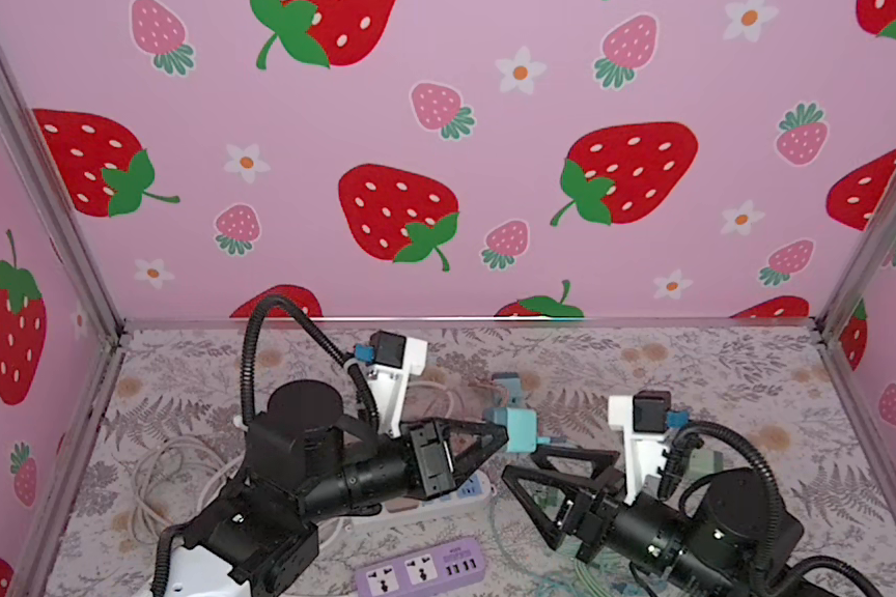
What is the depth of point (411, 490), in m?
0.650
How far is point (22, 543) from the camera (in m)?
1.026
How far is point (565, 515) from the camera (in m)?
0.632
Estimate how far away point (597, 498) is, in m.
0.606
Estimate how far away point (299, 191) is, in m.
1.097
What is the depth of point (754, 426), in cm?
111.8
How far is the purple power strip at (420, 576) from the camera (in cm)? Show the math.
Edges: (355, 593), (485, 558)
Real size ~ 16.6 cm
Apparent size = sqrt((485 - 355)**2 + (593 - 558)**2) = 135 px
Focal length ~ 760 px
Depth = focal length * real size / apparent size = 760 * 16.6 / 135 = 93.5 cm
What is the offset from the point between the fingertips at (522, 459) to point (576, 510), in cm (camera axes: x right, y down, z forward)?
3.5, 3.5, -7.7
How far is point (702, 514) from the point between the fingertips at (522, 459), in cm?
17.9
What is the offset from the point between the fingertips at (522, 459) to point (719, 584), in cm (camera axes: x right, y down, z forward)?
14.5, 9.1, -9.4
